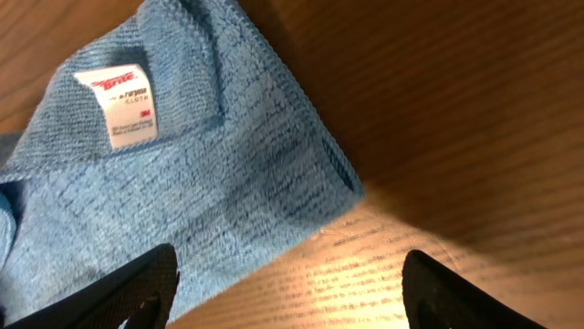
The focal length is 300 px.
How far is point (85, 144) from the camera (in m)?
0.114
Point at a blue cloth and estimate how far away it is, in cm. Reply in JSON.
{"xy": [228, 188], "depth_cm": 12.0}
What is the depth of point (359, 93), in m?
0.111
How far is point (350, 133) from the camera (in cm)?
11.4
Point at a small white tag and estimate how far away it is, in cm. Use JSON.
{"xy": [119, 83], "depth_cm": 11.2}
